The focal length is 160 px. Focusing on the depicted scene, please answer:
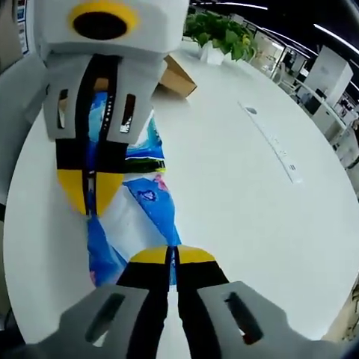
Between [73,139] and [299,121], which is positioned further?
[299,121]

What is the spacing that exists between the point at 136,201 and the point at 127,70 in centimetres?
11.4

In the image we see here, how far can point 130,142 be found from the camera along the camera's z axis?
0.101 m

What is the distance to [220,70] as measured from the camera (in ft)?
1.907

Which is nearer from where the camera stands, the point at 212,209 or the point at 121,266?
the point at 121,266

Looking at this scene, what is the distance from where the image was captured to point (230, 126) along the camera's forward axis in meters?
0.336

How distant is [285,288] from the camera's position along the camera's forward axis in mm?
167

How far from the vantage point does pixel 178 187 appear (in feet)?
0.746

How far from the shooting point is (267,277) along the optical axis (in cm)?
17.7

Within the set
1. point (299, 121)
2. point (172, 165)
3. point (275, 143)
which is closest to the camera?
point (172, 165)

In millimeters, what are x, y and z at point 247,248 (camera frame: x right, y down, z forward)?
(100, 100, 197)

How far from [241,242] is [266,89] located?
753mm

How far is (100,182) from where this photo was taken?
4.20 inches

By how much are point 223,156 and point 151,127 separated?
139 millimetres

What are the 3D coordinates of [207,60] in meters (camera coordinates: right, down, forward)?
(0.148, -0.588, 0.613)

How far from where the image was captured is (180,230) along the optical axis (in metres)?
0.195

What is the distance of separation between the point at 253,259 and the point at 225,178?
138mm

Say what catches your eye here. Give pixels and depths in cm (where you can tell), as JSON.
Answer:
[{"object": "green potted plant", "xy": [220, 34]}, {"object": "long white power strip", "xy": [272, 142], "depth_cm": 34.7}, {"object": "packet", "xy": [141, 202], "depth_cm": 14.7}, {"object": "brown cardboard box", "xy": [177, 77], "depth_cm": 28.0}, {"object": "counter", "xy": [246, 202], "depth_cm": 23.8}]
